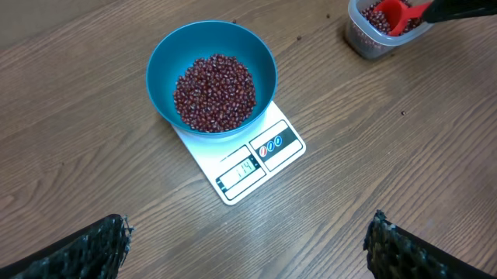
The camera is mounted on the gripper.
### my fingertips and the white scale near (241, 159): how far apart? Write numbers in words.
Eleven inches.

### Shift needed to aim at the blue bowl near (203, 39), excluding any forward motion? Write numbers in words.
Left: three inches, up: two inches.

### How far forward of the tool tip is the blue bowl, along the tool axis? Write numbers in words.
Thirteen inches.

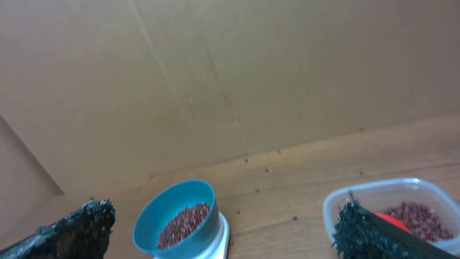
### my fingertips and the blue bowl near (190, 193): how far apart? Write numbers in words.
Seventeen inches.

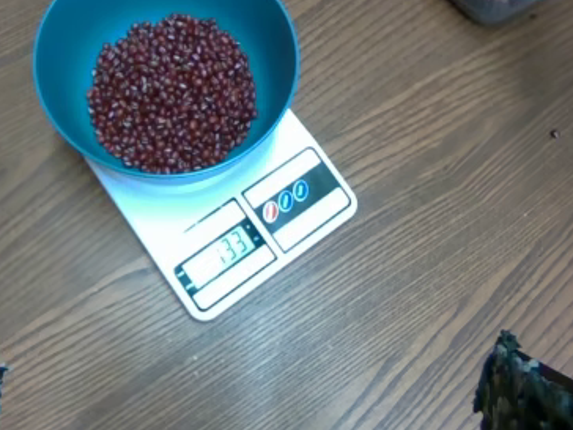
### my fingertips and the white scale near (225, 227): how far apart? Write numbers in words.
Eleven inches.

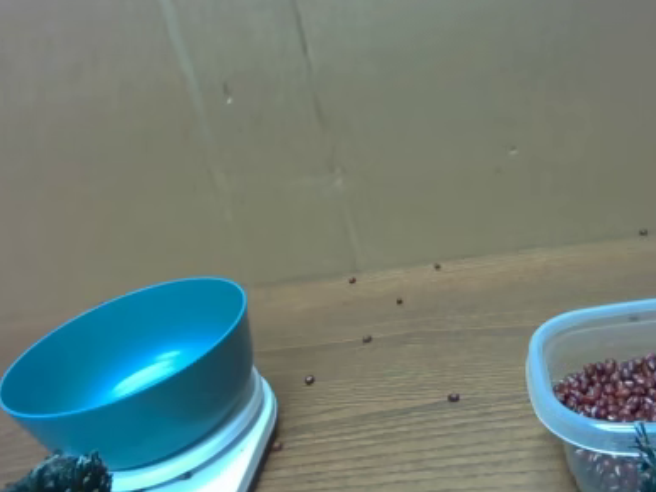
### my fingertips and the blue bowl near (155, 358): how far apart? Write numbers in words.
Sixteen inches.

